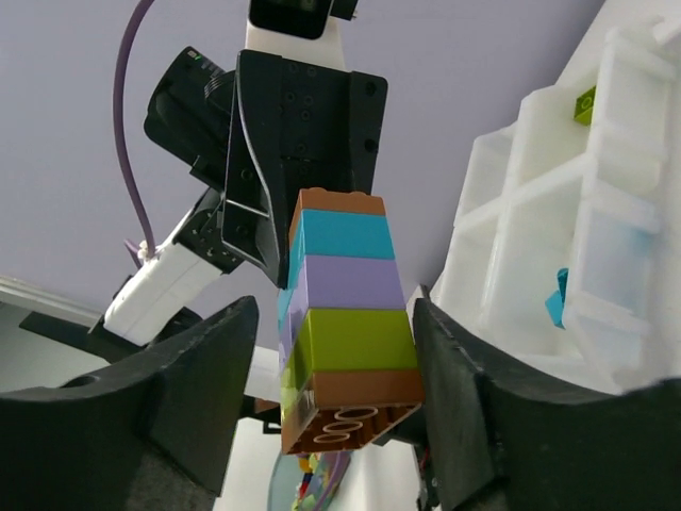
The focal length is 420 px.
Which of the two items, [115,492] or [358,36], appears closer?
[115,492]

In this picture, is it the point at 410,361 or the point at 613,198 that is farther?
the point at 613,198

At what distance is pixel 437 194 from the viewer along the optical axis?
0.738m

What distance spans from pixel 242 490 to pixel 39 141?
1.705m

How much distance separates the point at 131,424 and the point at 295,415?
0.235ft

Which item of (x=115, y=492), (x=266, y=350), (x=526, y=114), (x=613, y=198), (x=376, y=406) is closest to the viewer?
(x=115, y=492)

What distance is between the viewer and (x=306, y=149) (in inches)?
8.87

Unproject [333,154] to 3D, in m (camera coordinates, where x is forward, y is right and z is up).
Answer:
(0.227, -0.008, 0.053)

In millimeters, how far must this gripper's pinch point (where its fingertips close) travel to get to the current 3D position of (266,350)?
406

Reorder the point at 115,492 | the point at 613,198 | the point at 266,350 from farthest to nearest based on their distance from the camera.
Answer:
the point at 266,350 > the point at 613,198 > the point at 115,492

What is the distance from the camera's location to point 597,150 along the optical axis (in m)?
0.341

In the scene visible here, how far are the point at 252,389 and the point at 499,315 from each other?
1.022ft

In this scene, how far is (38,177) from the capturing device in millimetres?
708

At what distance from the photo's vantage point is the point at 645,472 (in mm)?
36

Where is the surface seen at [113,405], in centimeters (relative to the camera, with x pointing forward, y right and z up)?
(6.1, -3.4, -2.2)

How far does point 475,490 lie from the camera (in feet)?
0.243

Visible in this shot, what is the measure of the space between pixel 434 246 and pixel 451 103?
0.258m

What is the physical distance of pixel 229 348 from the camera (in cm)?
11.5

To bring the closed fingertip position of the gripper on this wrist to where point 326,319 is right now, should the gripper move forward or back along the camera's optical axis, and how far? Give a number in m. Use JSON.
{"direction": "back", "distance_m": 0.029}

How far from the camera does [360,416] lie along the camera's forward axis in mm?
120

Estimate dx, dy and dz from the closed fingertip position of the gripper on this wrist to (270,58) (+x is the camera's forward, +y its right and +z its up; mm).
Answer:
(53, -33, 113)

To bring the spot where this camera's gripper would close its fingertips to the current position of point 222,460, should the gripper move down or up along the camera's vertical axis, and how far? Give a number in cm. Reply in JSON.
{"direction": "down", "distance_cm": 3.7}

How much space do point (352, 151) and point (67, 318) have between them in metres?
0.856

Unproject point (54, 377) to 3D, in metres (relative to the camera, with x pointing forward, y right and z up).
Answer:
(2.526, -1.795, -0.758)

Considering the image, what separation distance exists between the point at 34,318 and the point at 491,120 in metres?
0.944

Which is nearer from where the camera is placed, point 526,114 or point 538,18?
point 526,114

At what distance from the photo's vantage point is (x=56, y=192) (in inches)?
28.39
